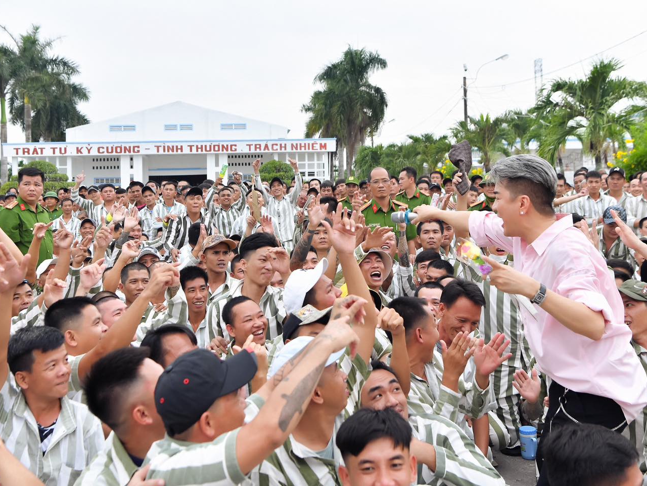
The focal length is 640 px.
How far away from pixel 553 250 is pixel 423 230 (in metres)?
4.30

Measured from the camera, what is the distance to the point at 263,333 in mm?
4261

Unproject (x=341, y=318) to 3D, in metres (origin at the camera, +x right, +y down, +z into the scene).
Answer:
(0.06, 0.25, 2.19)

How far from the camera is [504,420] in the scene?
5036mm

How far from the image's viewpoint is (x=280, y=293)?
5.34 m

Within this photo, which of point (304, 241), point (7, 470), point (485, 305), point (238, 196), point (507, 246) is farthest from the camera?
point (238, 196)

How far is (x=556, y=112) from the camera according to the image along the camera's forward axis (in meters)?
17.7

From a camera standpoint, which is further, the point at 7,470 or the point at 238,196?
the point at 238,196

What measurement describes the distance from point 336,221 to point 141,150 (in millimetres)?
33106

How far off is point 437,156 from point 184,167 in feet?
49.5

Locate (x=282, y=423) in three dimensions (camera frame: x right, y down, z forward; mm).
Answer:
(-117, 510, 1821)

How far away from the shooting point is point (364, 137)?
3659 cm

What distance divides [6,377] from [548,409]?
105 inches

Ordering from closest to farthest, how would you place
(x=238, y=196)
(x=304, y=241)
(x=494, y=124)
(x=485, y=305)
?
1. (x=485, y=305)
2. (x=304, y=241)
3. (x=238, y=196)
4. (x=494, y=124)

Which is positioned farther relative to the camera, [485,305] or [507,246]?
[485,305]

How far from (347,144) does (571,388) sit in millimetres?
33704

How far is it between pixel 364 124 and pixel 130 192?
24909mm

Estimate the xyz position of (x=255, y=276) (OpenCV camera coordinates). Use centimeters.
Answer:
(-53, 26, 501)

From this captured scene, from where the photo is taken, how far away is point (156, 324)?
4.96 metres

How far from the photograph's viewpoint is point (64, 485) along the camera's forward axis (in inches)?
120

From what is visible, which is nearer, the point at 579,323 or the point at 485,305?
the point at 579,323

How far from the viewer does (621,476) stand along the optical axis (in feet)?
7.60

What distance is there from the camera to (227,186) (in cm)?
1058
